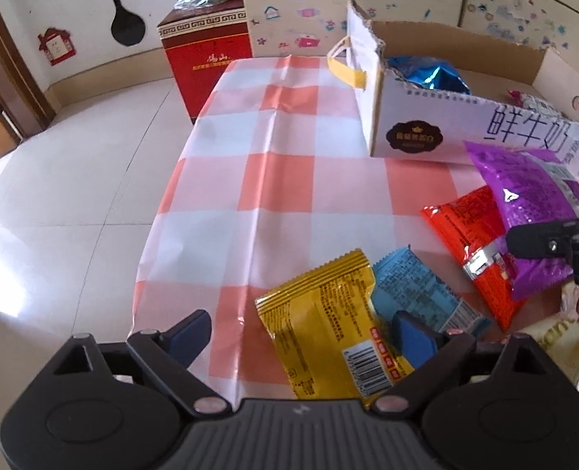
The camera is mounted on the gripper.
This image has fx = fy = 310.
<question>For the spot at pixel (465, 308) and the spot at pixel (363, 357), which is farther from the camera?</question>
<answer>the spot at pixel (465, 308)</answer>
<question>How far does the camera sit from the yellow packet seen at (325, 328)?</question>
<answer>0.137m</answer>
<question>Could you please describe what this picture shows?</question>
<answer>A black two-fingered gripper reaches over a checked tablecloth with several colourful packets and an open box on it, while another black gripper tip is visible at the right edge.</answer>
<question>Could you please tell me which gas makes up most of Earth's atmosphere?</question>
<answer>Nitrogen</answer>
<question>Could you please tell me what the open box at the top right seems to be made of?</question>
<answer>It seems to be made of cardboard.</answer>
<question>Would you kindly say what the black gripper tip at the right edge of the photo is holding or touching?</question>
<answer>It appears to be holding a shiny purple packet.</answer>
